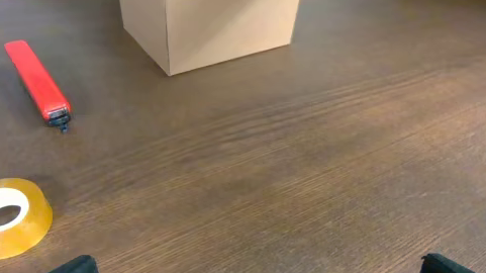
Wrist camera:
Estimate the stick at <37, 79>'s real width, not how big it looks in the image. Approximately 2.3 cm
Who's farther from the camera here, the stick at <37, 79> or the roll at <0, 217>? The stick
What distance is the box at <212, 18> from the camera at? Approximately 36.4 cm
